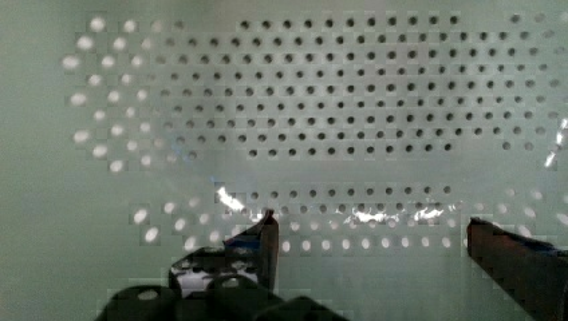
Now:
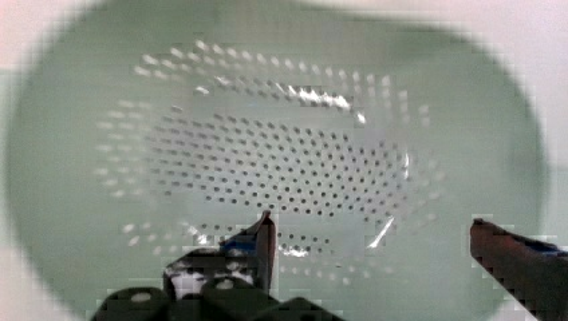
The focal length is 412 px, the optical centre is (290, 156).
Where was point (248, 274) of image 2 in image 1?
on the gripper
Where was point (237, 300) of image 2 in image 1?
on the gripper
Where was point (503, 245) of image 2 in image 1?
on the gripper
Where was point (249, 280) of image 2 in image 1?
on the gripper
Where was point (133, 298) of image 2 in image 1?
on the gripper
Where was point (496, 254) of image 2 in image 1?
on the gripper
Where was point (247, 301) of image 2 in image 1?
on the gripper
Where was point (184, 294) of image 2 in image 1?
on the gripper
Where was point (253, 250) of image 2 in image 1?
on the gripper
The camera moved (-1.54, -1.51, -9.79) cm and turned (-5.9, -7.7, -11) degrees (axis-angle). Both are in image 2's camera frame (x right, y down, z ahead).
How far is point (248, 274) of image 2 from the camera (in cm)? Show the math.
Same point in image 1: it moves with the camera, so can't triangulate
Depth ~ 11.0 cm
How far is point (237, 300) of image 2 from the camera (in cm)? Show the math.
Same point in image 1: it moves with the camera, so can't triangulate
Depth ~ 9.6 cm
